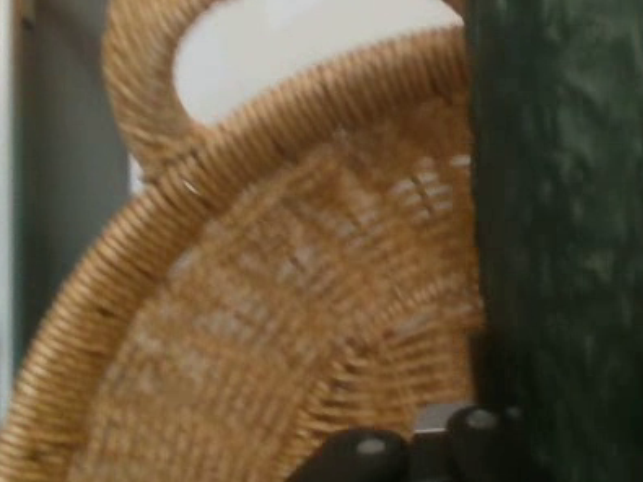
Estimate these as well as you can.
what's the real distance the spot at pixel 168,56 to the spot at pixel 163,460
(Unit: cm) Return JSON.
Answer:
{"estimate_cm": 11.8}
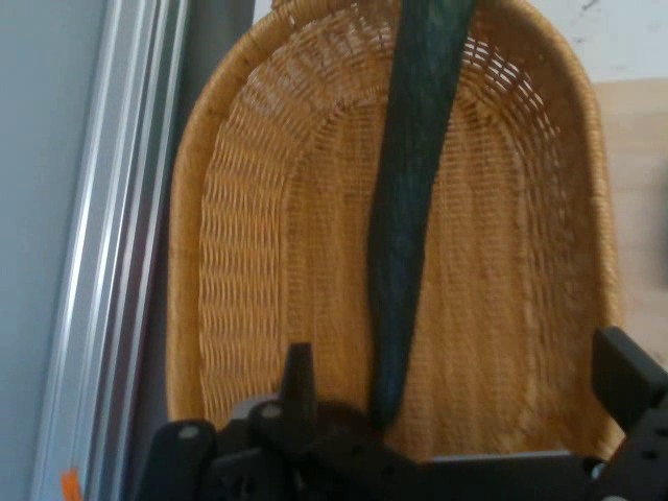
what's the real distance the spot at pixel 101,183 to the spot at pixel 367,154
(Unit: cm) Return JSON.
Answer:
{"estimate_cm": 19.4}
